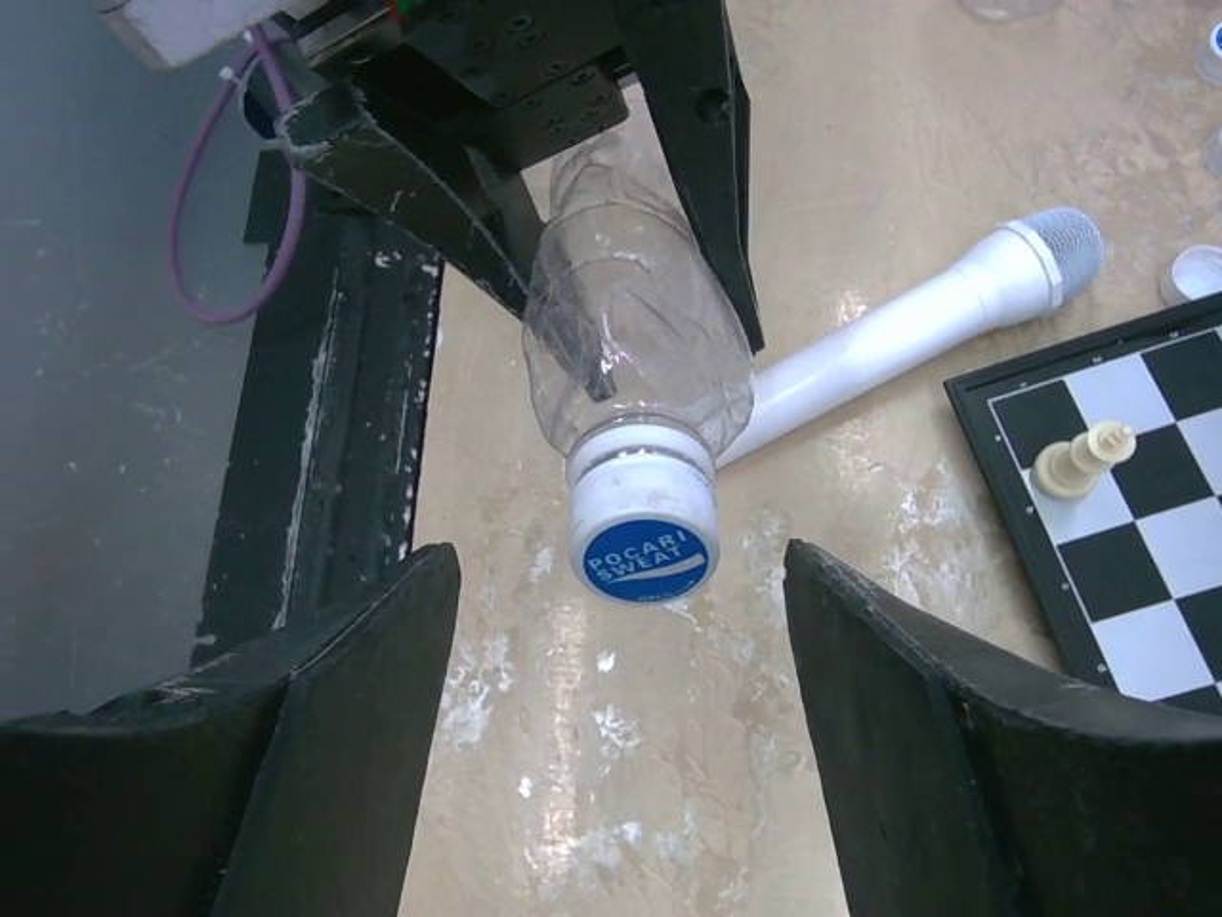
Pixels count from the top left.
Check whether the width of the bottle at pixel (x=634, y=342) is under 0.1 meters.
Yes

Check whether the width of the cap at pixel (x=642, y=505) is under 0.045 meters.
Yes

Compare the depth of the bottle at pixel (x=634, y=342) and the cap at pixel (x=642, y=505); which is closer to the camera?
The cap

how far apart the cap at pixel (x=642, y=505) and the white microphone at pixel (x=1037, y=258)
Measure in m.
About 0.282 meters

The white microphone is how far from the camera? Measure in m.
About 0.332 meters

